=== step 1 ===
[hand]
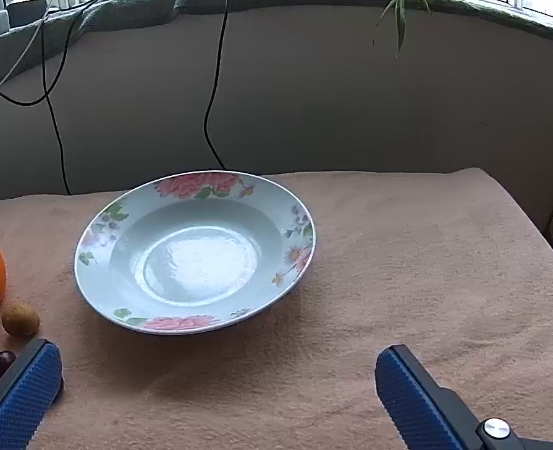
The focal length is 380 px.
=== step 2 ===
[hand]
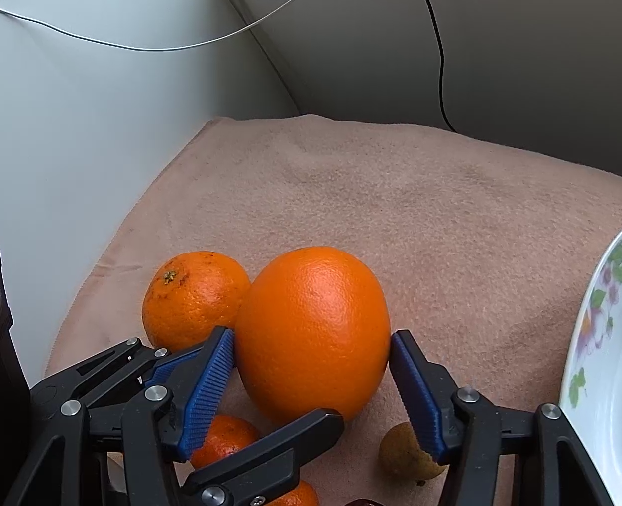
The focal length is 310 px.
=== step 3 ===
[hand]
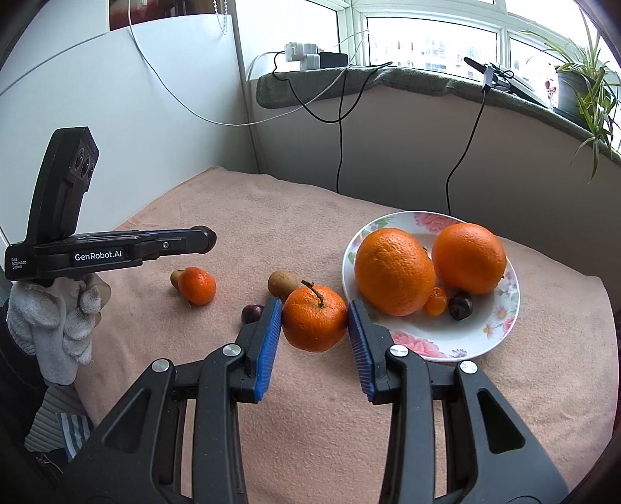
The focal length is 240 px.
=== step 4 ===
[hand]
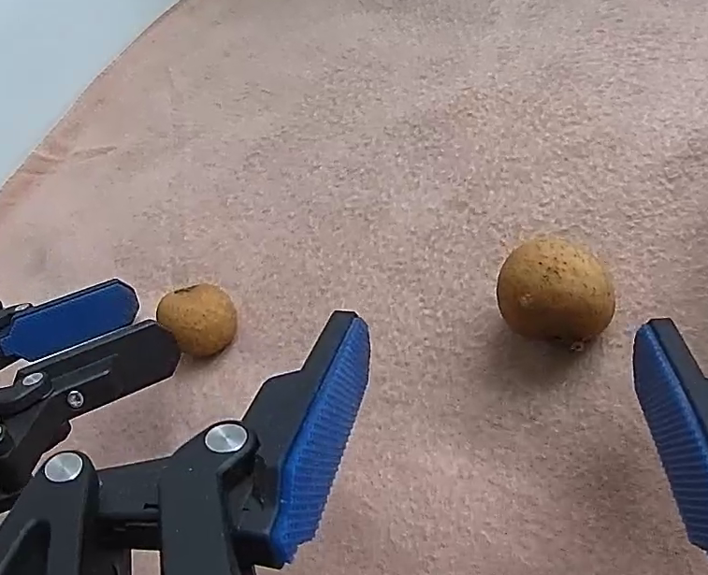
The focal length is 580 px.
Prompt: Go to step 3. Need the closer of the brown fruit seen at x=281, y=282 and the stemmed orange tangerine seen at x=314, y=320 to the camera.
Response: The stemmed orange tangerine.

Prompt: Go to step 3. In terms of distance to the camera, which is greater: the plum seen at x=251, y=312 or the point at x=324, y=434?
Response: The plum seen at x=251, y=312.

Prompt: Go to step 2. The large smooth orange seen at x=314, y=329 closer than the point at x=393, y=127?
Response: Yep.

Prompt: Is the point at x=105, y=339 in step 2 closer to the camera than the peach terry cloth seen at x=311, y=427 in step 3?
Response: Nope.

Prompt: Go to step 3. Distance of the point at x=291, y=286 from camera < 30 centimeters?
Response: Yep.

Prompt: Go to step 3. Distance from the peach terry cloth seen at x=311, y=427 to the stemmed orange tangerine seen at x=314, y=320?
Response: Approximately 9.3 centimeters.

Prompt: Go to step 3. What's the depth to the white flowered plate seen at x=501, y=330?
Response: Approximately 13.9 centimeters.

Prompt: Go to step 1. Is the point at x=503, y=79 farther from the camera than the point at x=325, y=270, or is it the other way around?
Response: The point at x=503, y=79.

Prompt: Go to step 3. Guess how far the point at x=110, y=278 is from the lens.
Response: Approximately 26.0 centimeters.

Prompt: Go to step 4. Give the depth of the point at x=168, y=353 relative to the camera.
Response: Approximately 17.7 centimeters.

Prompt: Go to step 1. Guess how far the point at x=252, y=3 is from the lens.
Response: Approximately 41.3 centimeters.

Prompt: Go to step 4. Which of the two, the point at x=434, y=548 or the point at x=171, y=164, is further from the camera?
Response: The point at x=171, y=164.

